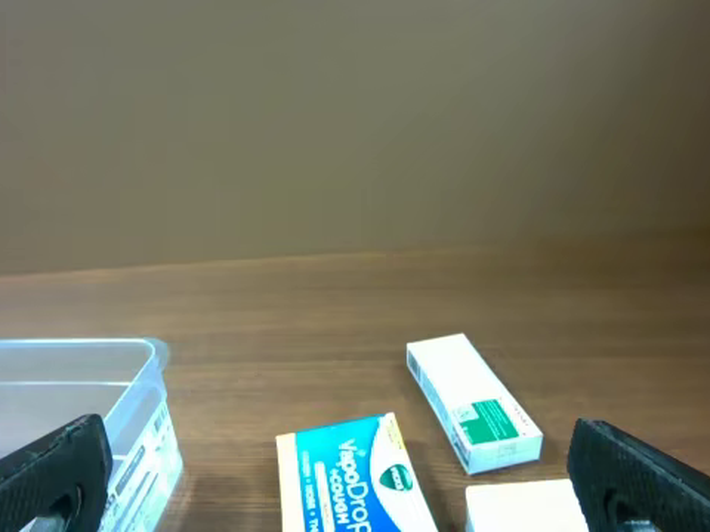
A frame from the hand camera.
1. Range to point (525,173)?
Maybe 59.0 cm.
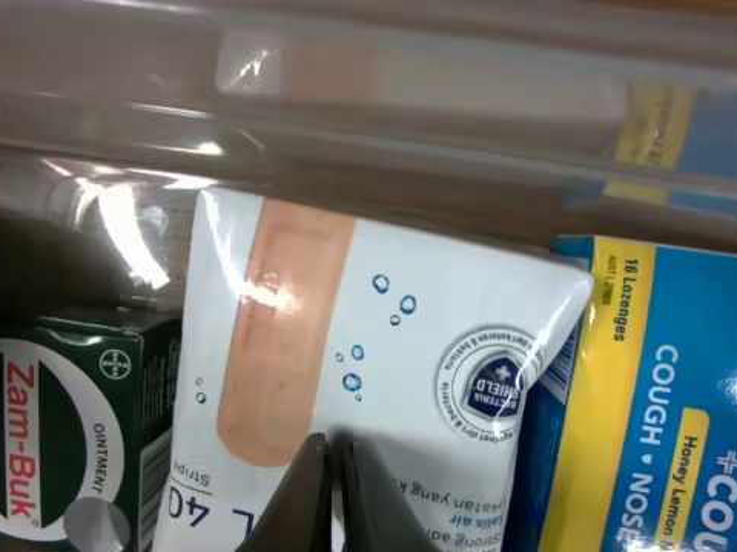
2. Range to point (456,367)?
Maybe 9.8 cm.
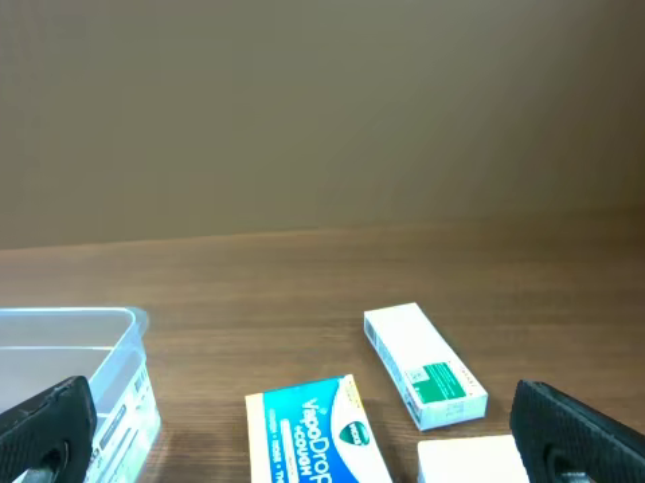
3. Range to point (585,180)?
Maybe 60.5 cm.
